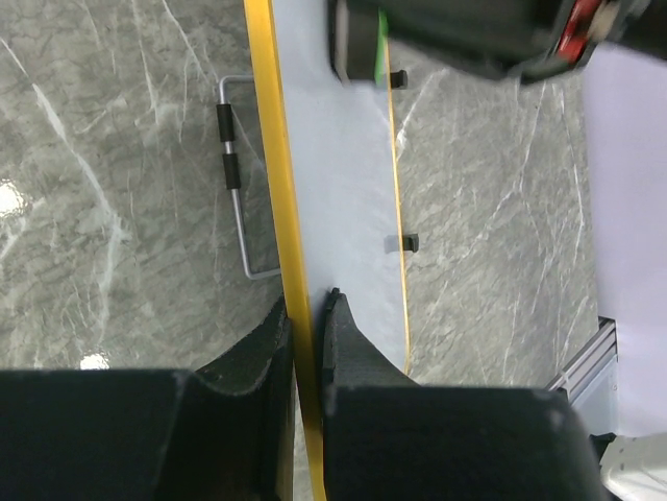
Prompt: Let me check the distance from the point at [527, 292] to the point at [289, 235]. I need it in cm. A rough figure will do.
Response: 53 cm.

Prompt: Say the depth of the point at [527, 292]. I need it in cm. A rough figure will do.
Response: 56 cm.

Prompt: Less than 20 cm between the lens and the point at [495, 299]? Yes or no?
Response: No.

